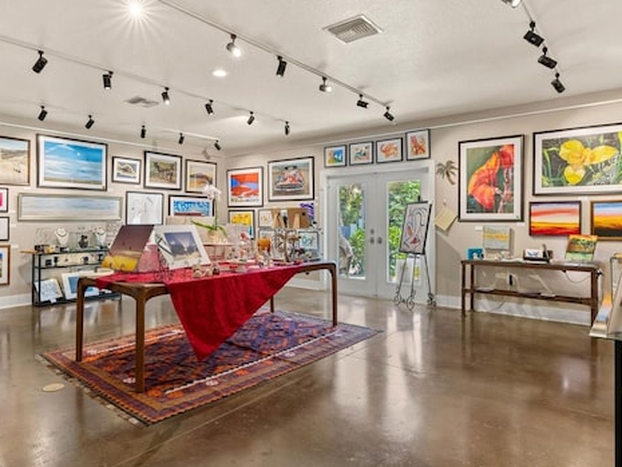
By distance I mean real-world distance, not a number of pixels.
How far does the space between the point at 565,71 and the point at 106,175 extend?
6.91 m

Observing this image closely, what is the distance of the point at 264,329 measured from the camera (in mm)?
4993

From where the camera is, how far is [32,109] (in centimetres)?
567

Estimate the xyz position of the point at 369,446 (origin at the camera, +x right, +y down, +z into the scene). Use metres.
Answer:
(0.33, 1.22, 2.50)

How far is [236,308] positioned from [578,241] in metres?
4.46

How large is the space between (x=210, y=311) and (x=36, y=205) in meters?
4.62

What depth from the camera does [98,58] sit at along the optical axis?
3988 millimetres

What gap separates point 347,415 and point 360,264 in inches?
195

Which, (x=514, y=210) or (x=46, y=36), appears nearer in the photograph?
(x=46, y=36)

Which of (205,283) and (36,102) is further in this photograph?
(36,102)

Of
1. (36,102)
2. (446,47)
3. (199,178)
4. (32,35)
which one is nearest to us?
(32,35)

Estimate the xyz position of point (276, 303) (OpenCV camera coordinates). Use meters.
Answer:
(-0.58, 1.12, 6.75)

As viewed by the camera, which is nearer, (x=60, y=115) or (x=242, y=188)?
(x=60, y=115)

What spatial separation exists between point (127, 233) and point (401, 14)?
302 centimetres

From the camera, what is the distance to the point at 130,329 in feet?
16.0

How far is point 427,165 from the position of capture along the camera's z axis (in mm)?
6883

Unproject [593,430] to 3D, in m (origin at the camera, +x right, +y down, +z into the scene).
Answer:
(1.73, 1.22, 2.82)

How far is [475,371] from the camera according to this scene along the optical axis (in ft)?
12.6

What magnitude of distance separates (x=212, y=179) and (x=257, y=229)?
1.55 meters

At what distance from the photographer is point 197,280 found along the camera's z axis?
133 inches

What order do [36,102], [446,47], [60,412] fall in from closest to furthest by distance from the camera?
[60,412], [446,47], [36,102]

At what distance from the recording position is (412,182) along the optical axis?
715 cm

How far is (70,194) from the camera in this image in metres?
6.69
